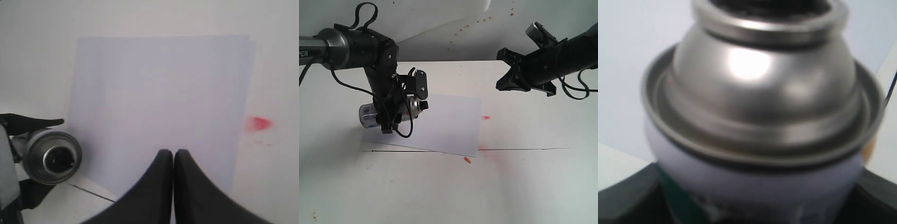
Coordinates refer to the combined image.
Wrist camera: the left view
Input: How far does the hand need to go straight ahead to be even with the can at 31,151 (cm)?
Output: 15.8 cm.
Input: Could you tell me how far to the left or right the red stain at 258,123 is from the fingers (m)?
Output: Right by 0.079 m.
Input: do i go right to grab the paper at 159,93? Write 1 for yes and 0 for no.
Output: 0
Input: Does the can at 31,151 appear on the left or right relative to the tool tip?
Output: Left.
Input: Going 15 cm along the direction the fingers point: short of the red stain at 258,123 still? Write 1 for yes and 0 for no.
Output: 0
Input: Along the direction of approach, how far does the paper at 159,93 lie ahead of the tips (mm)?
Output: 194 mm.
